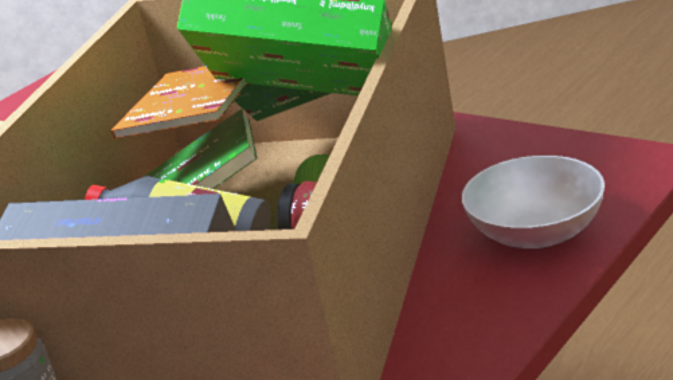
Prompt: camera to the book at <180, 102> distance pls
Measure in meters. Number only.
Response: 1.2

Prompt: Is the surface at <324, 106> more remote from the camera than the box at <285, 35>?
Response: yes

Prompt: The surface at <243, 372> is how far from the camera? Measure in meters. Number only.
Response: 0.9

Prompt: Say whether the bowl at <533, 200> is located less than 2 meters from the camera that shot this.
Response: yes

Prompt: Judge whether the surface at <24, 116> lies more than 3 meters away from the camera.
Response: no

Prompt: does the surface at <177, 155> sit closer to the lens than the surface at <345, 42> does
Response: no

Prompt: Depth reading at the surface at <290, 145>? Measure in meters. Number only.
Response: 1.5

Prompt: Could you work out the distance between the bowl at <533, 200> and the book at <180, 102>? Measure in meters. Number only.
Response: 0.4

